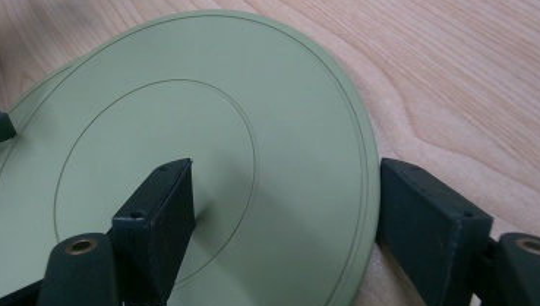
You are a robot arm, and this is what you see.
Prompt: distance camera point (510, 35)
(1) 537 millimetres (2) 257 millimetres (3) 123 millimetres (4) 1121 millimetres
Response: 3

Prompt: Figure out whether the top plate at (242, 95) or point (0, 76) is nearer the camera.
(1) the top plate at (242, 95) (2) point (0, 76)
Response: 1

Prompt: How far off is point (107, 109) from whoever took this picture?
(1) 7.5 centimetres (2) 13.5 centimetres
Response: 2

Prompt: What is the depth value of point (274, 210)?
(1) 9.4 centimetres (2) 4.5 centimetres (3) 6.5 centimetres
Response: 1

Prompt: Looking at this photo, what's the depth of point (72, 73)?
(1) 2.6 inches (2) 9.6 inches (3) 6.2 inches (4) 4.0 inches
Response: 3

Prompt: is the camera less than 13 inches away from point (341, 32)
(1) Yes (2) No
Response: 1

